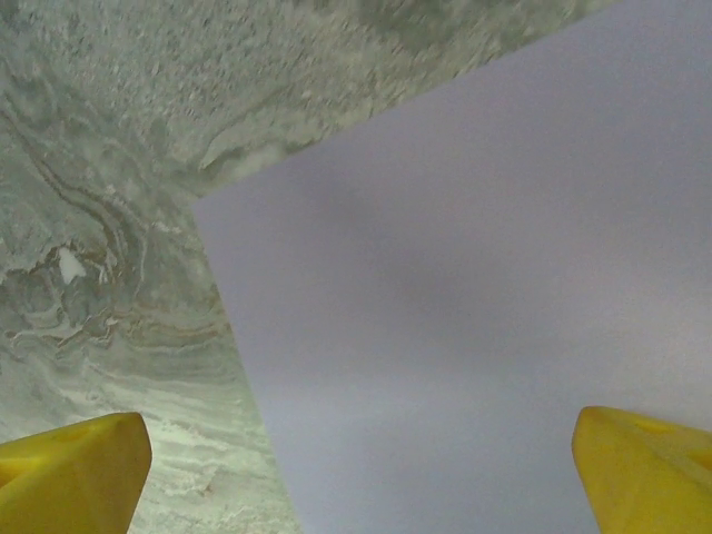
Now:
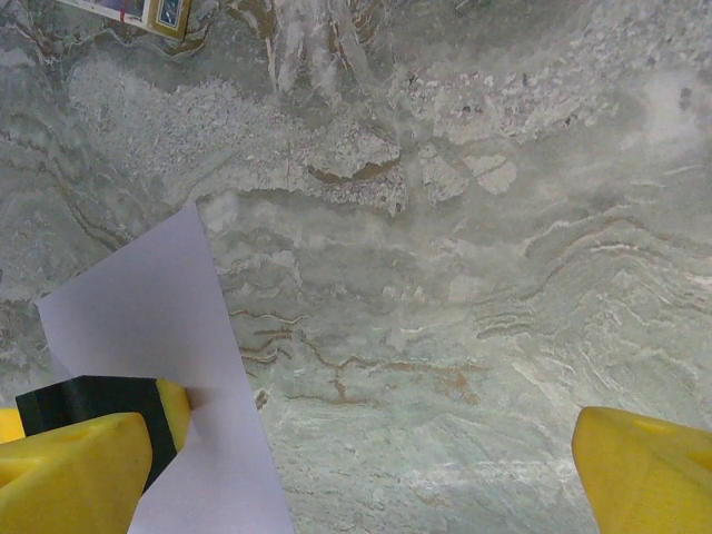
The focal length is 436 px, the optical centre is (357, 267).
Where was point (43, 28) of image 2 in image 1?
out of view
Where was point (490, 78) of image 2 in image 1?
out of view
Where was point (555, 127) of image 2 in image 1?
out of view
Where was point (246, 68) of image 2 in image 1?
out of view
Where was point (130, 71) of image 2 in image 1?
out of view
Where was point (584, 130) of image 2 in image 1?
out of view
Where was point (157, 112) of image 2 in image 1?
[155, 27]
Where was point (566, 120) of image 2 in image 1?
out of view
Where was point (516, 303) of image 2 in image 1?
out of view
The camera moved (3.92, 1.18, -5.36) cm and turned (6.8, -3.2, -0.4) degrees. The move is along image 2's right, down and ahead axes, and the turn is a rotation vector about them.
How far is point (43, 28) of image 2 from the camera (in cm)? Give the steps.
Same point in image 1: out of view, so can't triangulate
Depth ≈ 26.7 cm
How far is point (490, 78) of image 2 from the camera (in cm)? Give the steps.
Same point in image 1: out of view, so can't triangulate
Depth ≈ 13.3 cm
